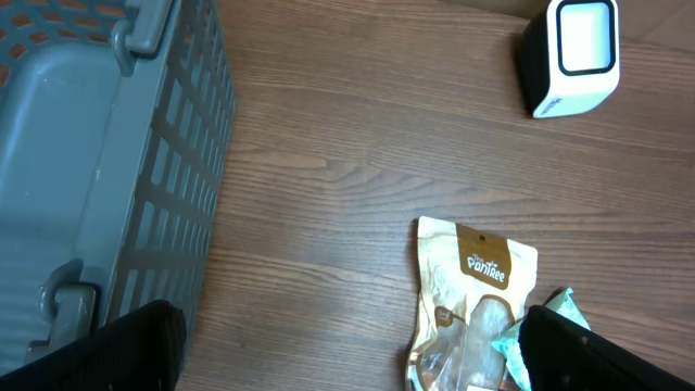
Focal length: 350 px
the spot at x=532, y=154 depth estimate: 44.6 centimeters
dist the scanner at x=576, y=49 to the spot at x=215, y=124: 39.8 centimeters
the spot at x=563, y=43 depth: 39.3 centimeters
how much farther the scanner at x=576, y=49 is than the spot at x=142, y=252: 21.1 centimeters
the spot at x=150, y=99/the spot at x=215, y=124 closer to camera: the spot at x=150, y=99
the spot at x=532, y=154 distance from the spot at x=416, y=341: 27.2 centimeters
